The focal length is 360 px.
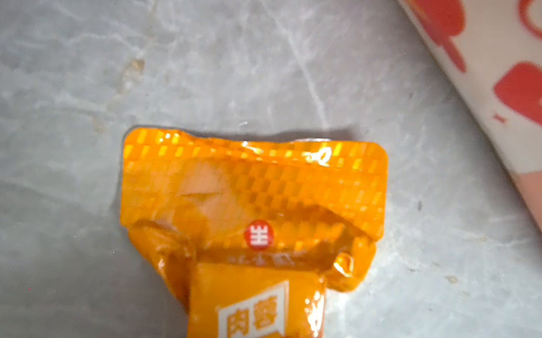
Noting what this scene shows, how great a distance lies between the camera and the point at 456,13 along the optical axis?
0.238 ft

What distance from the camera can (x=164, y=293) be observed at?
96mm

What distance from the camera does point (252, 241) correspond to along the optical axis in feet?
0.289

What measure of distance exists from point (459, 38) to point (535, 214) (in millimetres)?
59

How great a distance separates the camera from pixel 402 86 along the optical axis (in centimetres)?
10.9

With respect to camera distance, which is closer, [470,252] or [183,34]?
[183,34]

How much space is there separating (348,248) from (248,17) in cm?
6.3

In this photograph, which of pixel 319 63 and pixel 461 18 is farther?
pixel 319 63

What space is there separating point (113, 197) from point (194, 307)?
0.036 metres

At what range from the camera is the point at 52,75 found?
0.087 metres

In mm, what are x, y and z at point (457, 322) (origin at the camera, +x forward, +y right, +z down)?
(117, 58, 45)

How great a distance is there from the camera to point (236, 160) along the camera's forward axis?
0.300 ft

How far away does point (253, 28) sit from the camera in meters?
0.098

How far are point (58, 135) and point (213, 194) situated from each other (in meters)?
0.042

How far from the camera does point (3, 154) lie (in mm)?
85

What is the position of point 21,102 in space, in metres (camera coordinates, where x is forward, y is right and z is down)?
(0.086, -0.063, -0.016)
